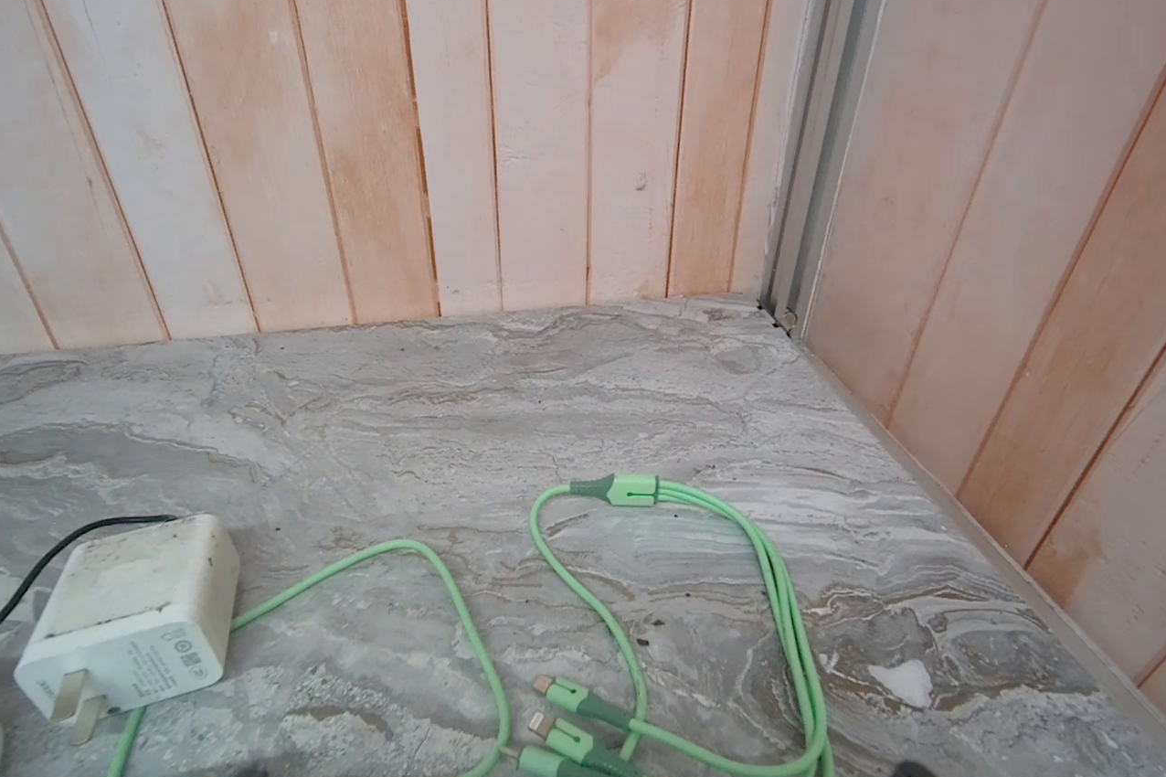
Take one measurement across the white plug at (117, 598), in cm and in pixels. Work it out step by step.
Actual size ≈ 6.5 cm
Endpoints: (92, 541), (162, 699)
Size in pixels = √((162 − 92)² + (699 − 541)²) = 173 px
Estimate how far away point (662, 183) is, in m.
0.466
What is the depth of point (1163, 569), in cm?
26.6
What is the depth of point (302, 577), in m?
0.265
